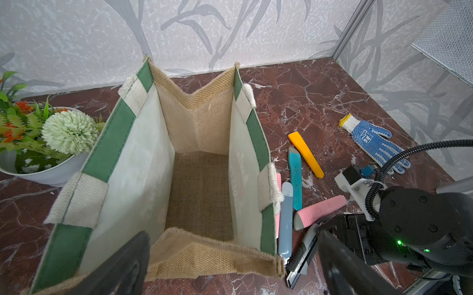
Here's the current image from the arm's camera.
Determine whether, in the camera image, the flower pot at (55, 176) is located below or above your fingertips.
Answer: above
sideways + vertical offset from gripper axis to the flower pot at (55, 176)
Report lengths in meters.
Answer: left: 0.291, then down: 0.073
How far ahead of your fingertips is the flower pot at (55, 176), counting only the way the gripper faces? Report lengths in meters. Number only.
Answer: 0.155
